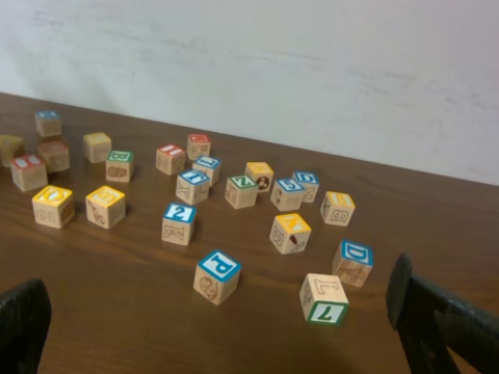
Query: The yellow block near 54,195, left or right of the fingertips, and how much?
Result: 16.9 cm to the left
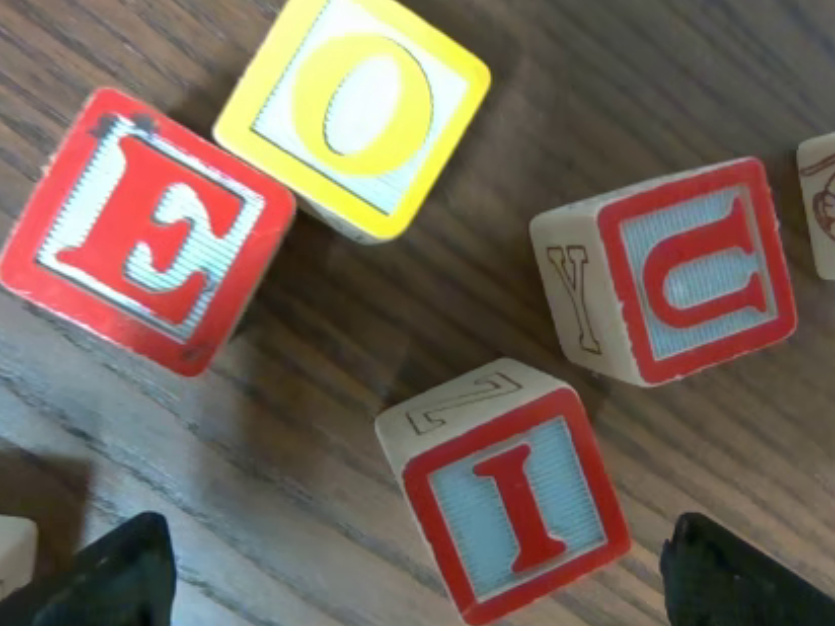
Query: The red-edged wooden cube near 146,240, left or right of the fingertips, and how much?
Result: 3.5 cm to the left
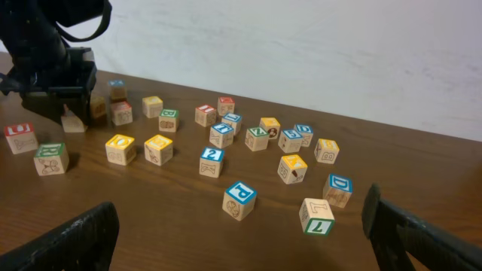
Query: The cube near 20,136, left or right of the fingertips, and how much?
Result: 30.1 cm to the left
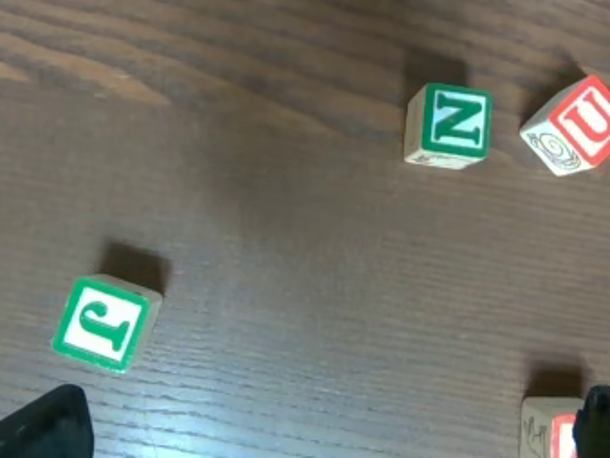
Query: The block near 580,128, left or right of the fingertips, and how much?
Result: 10.8 cm to the right
